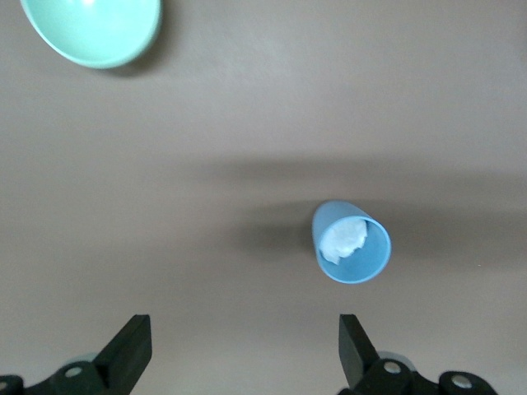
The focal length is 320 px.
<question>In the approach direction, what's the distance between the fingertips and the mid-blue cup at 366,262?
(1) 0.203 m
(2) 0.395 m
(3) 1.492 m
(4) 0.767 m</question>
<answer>1</answer>
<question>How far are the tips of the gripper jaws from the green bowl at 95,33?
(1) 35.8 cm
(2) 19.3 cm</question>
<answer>1</answer>
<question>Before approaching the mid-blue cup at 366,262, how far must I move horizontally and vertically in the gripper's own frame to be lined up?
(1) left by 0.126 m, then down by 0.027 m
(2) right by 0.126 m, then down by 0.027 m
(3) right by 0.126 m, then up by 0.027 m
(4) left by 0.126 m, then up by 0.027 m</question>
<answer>2</answer>
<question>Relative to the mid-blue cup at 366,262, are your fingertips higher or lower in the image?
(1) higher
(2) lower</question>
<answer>2</answer>
